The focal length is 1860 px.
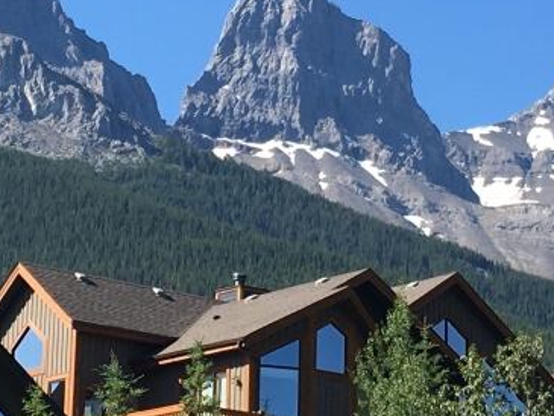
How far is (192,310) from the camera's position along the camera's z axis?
51.2 metres

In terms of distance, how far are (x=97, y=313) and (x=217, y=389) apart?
4.99 m

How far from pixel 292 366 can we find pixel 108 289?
306 inches

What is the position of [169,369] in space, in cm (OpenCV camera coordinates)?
(-274, 412, 4740)

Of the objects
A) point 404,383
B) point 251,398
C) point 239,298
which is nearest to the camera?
point 404,383

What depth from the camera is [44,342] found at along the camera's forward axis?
49.3 metres

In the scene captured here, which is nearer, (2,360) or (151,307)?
(2,360)

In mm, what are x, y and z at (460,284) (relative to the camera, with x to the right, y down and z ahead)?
(5167, 2158, 52493)

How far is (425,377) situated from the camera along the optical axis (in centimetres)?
3752

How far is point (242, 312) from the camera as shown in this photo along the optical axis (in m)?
48.9

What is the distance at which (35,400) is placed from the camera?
123 ft

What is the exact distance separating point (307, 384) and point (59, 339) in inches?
280

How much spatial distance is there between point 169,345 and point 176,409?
642 cm

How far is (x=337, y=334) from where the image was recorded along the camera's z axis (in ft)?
154

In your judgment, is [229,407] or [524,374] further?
[229,407]

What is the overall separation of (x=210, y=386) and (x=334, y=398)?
10.6 ft

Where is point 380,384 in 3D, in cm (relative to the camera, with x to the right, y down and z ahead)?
(215, 369, 3885)

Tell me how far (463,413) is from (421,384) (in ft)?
3.44

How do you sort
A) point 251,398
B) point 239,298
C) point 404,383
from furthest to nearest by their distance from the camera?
1. point 239,298
2. point 251,398
3. point 404,383

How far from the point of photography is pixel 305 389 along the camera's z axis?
150 ft

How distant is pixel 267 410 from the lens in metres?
45.1

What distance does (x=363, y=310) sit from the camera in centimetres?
4724

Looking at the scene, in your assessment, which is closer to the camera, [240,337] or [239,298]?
[240,337]
